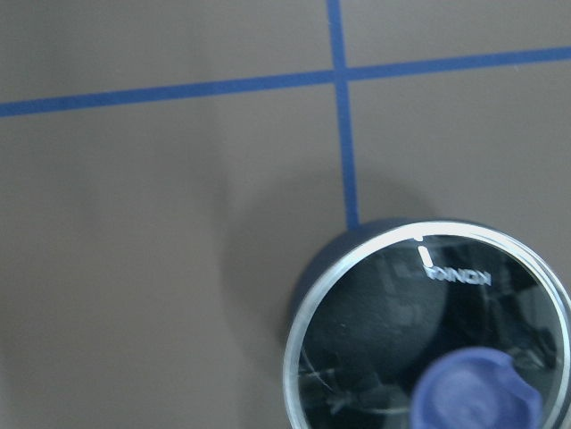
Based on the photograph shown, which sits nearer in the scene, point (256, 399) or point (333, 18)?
point (333, 18)

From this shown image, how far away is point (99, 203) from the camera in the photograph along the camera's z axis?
0.323 metres

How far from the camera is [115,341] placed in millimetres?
335

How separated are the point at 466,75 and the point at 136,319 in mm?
328

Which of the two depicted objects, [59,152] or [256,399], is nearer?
[59,152]

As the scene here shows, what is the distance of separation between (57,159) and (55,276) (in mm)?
92

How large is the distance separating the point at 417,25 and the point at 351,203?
0.147 meters

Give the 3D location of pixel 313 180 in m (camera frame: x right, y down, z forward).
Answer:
(0.022, -0.028, 0.329)

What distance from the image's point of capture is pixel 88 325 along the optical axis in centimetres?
33.3

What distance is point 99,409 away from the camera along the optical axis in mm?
340

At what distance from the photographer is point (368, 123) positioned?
0.327 metres

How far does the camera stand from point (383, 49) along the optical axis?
12.68 inches

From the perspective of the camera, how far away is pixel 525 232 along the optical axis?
344 mm

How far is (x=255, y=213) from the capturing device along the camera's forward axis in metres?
0.330

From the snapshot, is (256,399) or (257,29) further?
(256,399)

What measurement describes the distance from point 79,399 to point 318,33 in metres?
0.350

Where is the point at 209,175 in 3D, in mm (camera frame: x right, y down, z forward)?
(-60, -32, 324)

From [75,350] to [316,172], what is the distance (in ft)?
0.793

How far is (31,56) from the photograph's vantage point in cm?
30.9

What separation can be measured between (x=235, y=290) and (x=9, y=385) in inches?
7.84

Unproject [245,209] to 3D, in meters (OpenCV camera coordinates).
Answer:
(-0.032, -0.005, 0.329)
